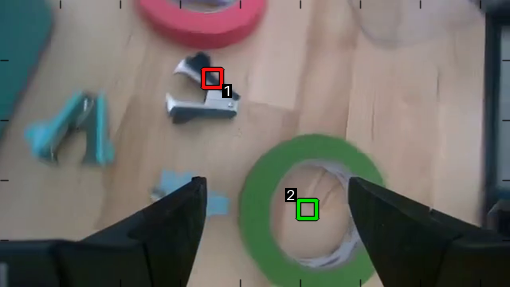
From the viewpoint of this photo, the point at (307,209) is 8.5 in away.
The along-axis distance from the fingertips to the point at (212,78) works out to 4.1 in.
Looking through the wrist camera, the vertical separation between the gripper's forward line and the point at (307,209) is 2.7 in down.
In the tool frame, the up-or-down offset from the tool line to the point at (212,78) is 1.4 in up.
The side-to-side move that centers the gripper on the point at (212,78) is 1.8 in to the left.
